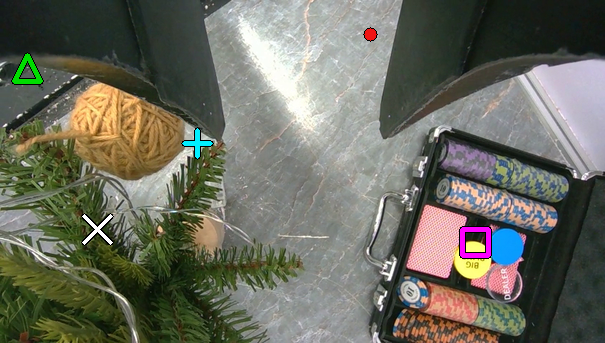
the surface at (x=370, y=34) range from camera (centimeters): 42.0
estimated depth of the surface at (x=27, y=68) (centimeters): 38.9
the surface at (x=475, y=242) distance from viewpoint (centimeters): 41.6
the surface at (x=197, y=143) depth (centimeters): 40.8
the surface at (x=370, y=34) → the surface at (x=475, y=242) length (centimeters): 31.6
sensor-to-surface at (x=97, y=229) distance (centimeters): 15.3
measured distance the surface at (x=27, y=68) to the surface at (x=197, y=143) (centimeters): 23.2
